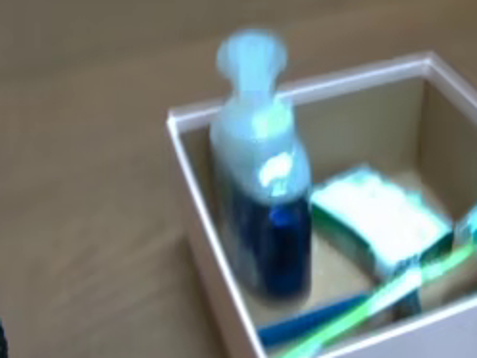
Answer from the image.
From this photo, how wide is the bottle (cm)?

5.2 centimeters

